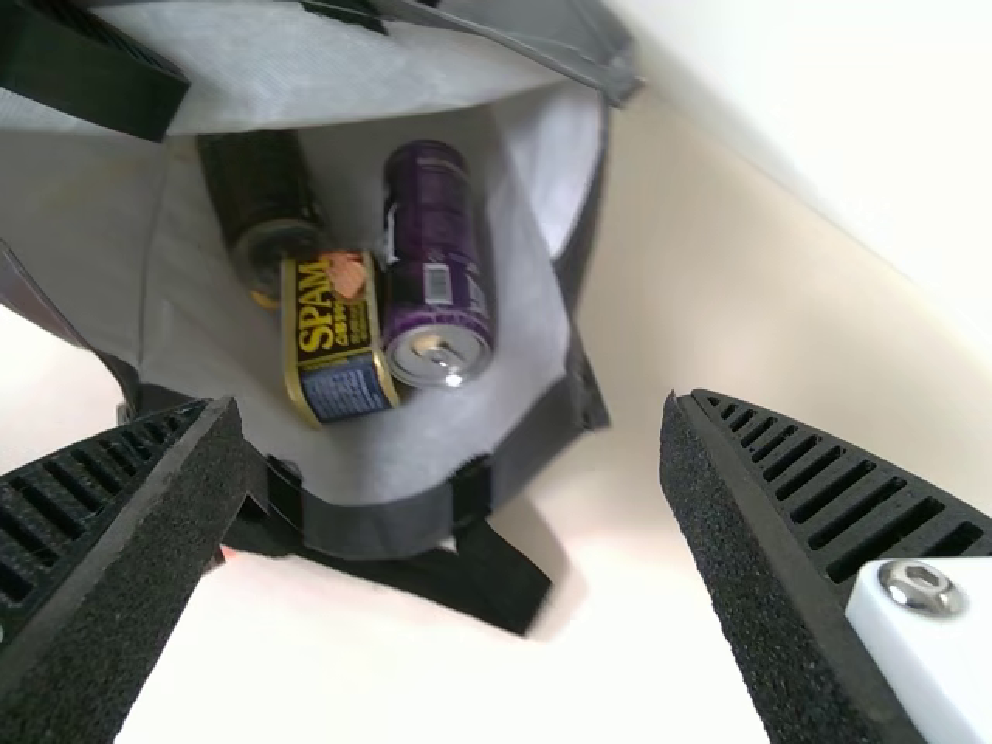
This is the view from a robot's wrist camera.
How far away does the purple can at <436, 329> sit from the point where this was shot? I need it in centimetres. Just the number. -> 29.8
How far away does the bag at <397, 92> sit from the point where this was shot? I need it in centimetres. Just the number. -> 20.5
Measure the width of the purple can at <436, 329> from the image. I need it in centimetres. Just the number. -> 4.7
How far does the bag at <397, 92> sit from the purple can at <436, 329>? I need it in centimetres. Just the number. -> 11.8
